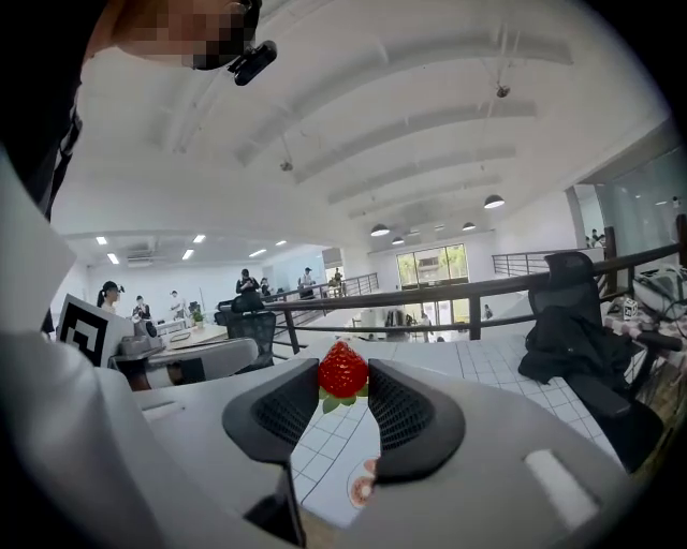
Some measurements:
strawberry (x, y): (341, 369)
farther target (the point at (304, 205), the point at (362, 160)): point at (304, 205)
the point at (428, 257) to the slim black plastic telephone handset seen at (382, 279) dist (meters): Not in this picture.
depth reading for the point at (419, 346) (meters): 0.73
